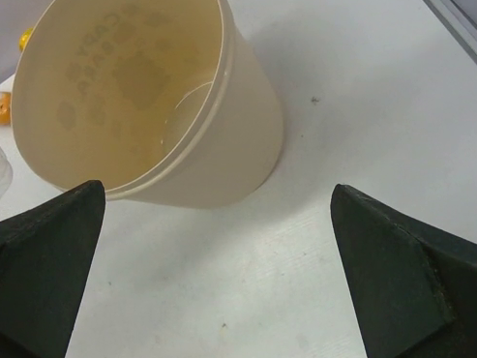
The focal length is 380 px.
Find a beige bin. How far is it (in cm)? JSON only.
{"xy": [143, 95], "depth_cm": 53.3}
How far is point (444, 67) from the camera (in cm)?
44.8
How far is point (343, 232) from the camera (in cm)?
13.3
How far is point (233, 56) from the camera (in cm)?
29.1
